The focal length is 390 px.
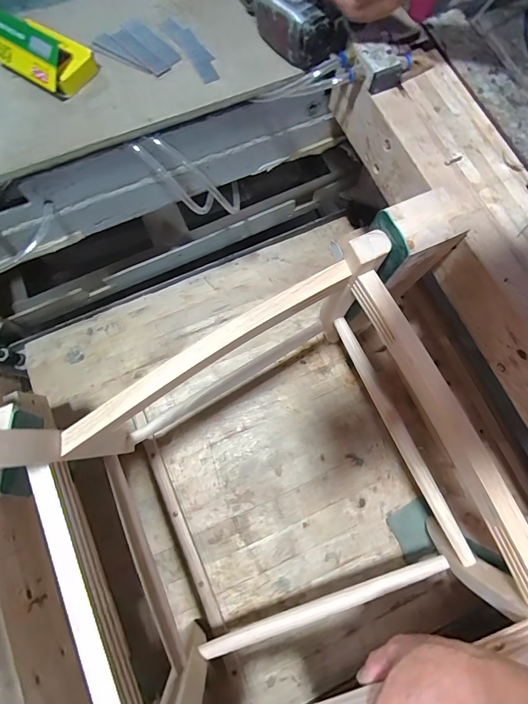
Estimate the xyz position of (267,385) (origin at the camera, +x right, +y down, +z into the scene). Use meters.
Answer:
(0.008, 0.071, 0.838)

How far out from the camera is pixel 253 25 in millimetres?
535

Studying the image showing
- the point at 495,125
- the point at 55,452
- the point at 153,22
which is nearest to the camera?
the point at 55,452

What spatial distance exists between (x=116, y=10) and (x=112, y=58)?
128mm

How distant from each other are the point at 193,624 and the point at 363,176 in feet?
3.17

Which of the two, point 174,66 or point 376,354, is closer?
point 174,66

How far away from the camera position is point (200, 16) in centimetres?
53.6

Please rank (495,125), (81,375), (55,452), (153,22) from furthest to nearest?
(81,375) → (153,22) → (495,125) → (55,452)

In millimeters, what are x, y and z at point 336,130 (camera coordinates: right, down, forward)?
(126, -386, 650)

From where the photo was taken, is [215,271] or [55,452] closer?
[55,452]

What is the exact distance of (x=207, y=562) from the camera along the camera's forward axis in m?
0.76

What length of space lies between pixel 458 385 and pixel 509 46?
162.9 centimetres

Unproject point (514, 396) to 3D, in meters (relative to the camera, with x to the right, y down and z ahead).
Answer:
(0.312, 0.055, 0.481)

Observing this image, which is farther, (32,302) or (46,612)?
(32,302)

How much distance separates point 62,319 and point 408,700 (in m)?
0.86

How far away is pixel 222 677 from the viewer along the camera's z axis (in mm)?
708

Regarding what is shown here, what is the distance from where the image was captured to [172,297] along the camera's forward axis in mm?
862

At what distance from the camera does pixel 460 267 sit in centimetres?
46.0

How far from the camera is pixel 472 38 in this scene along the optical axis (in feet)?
1.64

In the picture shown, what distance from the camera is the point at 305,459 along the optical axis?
0.81 meters

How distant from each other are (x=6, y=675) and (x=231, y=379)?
43.1cm

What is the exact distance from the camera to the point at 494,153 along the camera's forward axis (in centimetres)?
46.4

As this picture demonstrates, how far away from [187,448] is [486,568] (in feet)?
1.77
